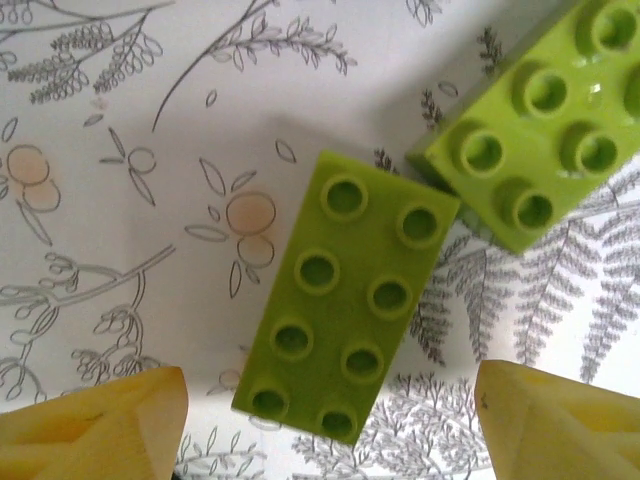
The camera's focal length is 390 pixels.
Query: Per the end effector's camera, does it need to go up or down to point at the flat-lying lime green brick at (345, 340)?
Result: Up.
